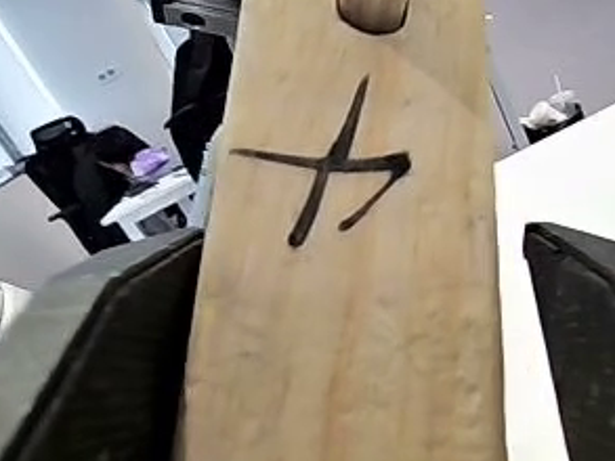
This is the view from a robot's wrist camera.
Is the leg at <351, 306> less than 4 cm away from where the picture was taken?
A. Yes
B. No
B.
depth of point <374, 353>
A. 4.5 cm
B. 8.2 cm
B.
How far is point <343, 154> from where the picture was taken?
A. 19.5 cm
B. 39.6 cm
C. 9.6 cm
C.
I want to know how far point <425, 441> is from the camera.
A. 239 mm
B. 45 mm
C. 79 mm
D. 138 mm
C.
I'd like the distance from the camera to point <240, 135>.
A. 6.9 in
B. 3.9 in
B.
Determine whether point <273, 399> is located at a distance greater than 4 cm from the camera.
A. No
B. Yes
B.
